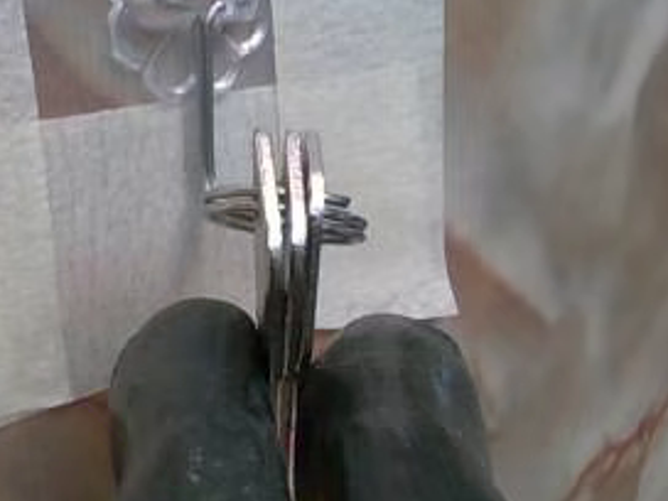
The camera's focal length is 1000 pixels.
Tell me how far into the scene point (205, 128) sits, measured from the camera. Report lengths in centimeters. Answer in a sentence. The range from the camera to point (205, 128) is 13.8 cm.
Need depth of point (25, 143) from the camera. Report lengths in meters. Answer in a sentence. The camera sees point (25, 143) at a depth of 0.121 m.
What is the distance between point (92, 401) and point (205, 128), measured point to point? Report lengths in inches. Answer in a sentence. The direct distance between point (92, 401) and point (205, 128) works out to 1.6 in.
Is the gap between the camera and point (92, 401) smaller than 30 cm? yes
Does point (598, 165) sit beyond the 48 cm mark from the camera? no
